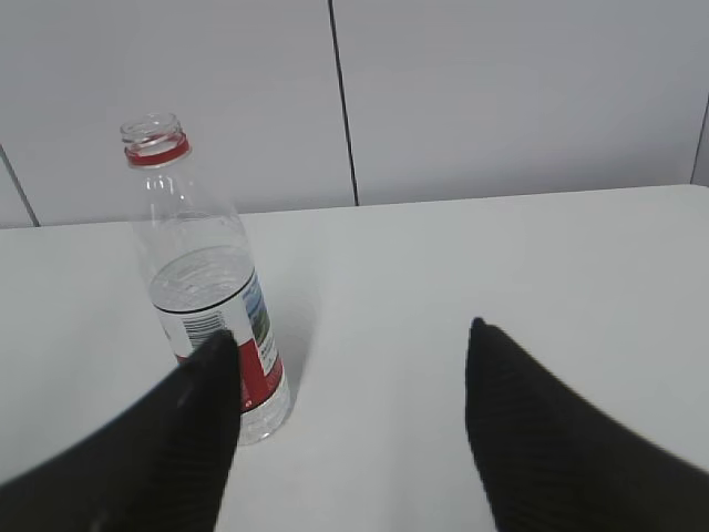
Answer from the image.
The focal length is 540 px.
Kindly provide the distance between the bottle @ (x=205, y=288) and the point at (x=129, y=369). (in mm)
approximately 190mm

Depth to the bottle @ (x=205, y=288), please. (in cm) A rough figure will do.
approximately 32cm

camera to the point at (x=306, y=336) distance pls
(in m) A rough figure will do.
approximately 0.46m

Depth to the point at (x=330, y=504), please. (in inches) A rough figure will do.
approximately 13in

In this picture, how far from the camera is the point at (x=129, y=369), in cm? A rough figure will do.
approximately 46cm

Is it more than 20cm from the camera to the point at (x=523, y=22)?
yep

